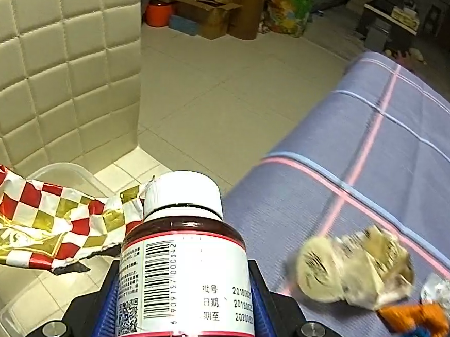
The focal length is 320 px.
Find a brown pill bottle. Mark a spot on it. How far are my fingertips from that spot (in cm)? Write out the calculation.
Where the fingertips would meet: at (186, 282), depth ≈ 12.9 cm
Brown pill bottle: at (185, 302), depth ≈ 8.1 cm
Forward = object depth - fingertip depth = 8.1 - 12.9 = -4.8 cm
Right of the fingertips ≈ -0.1 cm
Down from the fingertips ≈ -0.8 cm
Distance = √(forward² + right² + down²) = √((-4.8)² + (-0.1)² + (-0.8)²) = 4.9 cm
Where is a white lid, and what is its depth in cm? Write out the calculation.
Position in the image: (191, 189)
Edges: (145, 194), (219, 194)
Size in the image = 219 - 145 = 74 px
Actual size ≈ 2.7 cm
Depth = focal length · actual size / size in the image = 320 · 2.7 / 74 = 11.7 cm
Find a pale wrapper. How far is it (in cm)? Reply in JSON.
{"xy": [366, 268], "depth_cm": 14.4}
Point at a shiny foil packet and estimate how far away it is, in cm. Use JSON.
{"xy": [2, 216], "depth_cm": 15.8}
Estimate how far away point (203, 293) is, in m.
0.083
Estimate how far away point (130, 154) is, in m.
0.647
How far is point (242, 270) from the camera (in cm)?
9.4
